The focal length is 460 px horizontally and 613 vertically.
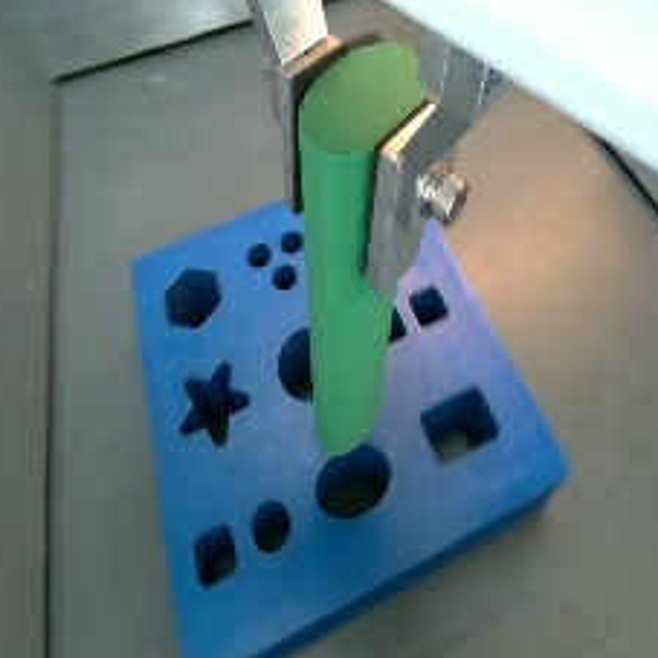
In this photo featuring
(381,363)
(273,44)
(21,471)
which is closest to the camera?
(273,44)

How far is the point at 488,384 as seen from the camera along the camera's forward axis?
293mm

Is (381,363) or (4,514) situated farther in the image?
(4,514)

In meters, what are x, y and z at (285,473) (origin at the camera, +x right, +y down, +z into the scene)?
(-0.026, 0.065, 0.272)

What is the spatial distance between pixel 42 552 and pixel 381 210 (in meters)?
0.301

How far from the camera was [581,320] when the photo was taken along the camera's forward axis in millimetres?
370

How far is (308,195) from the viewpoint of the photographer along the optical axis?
0.443 ft

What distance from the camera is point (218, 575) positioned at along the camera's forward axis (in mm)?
289

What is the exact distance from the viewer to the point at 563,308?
37.6cm

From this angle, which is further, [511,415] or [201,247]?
[201,247]

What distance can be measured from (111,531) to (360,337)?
234mm

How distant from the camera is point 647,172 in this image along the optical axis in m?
0.427

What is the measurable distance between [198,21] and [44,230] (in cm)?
27.9

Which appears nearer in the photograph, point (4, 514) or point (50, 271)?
point (4, 514)

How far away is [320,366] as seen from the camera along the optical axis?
0.193m

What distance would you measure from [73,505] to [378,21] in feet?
1.701

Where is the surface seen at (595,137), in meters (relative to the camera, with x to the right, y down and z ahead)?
(0.272, -0.147, 0.462)

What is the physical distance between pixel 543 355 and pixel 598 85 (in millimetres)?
321

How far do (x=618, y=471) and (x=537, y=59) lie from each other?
12.49 inches

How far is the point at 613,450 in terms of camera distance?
324 millimetres

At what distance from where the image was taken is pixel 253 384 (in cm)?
29.8

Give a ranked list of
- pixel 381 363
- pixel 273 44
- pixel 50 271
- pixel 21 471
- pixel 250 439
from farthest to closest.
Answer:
pixel 50 271 → pixel 21 471 → pixel 250 439 → pixel 381 363 → pixel 273 44

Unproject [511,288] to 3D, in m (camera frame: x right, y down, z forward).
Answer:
(0.154, -0.026, 0.386)
